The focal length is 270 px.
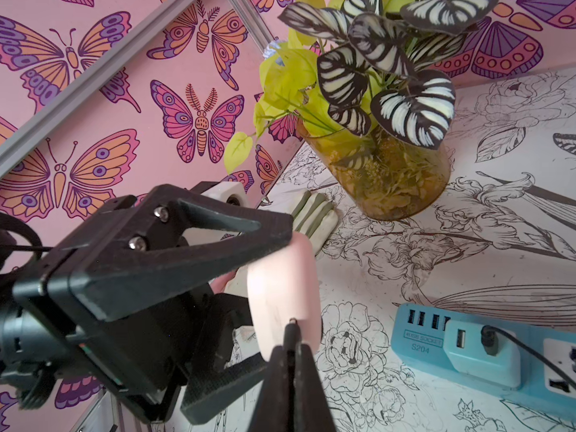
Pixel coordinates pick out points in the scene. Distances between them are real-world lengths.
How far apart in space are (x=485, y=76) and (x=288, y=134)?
1.525ft

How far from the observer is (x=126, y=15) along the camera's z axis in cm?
52.1

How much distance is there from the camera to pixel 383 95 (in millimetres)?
225

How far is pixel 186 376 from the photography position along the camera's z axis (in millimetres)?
152

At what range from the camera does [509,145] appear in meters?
0.34

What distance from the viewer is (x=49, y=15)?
1.514ft

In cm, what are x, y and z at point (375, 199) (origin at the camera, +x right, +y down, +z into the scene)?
(12.1, -2.2, 37.3)

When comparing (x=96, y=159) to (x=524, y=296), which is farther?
(x=96, y=159)

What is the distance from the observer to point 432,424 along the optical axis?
238mm

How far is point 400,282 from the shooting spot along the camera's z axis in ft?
1.08

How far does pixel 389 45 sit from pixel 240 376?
0.21 meters

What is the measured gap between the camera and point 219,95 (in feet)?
2.12

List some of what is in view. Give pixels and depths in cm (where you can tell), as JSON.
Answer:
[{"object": "rounded peach-pink plastic earbud case", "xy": [283, 288], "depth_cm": 11.5}, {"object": "amber glass plant jar", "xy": [392, 183]}, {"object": "sky-blue plastic power strip", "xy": [530, 372], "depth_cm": 19.8}]

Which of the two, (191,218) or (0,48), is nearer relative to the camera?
(191,218)

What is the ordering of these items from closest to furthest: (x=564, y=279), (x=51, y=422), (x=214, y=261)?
(x=214, y=261) < (x=564, y=279) < (x=51, y=422)

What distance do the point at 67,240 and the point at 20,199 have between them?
1.687ft

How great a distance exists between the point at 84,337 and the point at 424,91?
0.26m

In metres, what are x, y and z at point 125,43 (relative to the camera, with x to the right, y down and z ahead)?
(-0.304, -0.302, 0.503)
